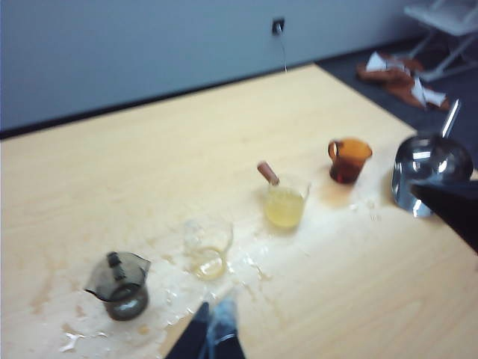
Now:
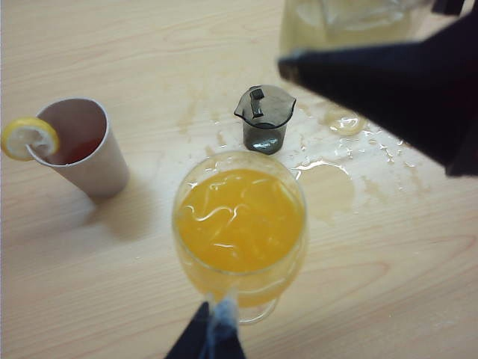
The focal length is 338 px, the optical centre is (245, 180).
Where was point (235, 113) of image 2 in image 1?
[86, 289]
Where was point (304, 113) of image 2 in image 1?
[170, 264]
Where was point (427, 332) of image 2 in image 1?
out of view
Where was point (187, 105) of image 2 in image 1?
[44, 279]
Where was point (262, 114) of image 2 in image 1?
[124, 276]
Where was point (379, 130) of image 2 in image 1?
[240, 268]
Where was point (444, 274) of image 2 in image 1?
out of view
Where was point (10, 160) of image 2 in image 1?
out of view
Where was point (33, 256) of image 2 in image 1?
out of view
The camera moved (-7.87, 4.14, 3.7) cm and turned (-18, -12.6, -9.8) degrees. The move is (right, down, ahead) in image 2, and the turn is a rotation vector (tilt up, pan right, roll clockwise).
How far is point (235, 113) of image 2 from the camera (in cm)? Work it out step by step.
Same point in image 1: (86, 289)
Lens distortion: small
Without the rotation = (86, 289) rotated by (18, 12.6, 9.8) degrees = (168, 156)
Parallax in x = 168 - 235 = -67 px
Pixels from centre = 168 - 245 = -77 px
Depth = (focal length · move right - pixels from centre · move ahead) / parallax = (338 · (-7.87) - (-77) · 3.7) / (-67) = (-2660.06 - (-284.9)) / (-67) = -2375.16 / (-67) = 35.5 cm
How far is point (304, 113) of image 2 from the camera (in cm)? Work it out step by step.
Same point in image 1: (170, 264)
Lens distortion: small
Without the rotation = (170, 264) rotated by (18, 12.6, 9.8) degrees = (243, 148)
Parallax in x = 243 - 304 = -61 px
Pixels from centre = 243 - 245 = -2 px
Depth = (focal length · move right - pixels from centre · move ahead) / parallax = (338 · (-7.87) - (-2) · 3.7) / (-61) = (-2660.06 - (-7.4)) / (-61) = -2652.66 / (-61) = 43.5 cm
